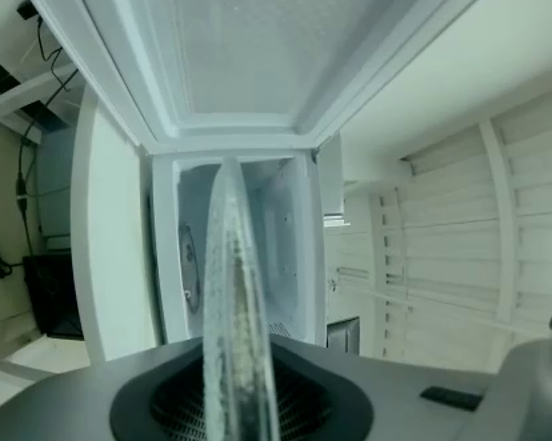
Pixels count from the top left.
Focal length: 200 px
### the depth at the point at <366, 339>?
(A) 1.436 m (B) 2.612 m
(B) 2.612 m

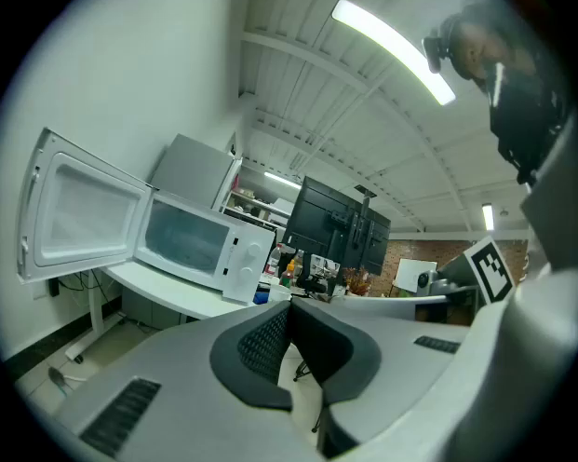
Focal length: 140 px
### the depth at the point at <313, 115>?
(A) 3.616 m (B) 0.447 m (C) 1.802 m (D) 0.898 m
(C) 1.802 m

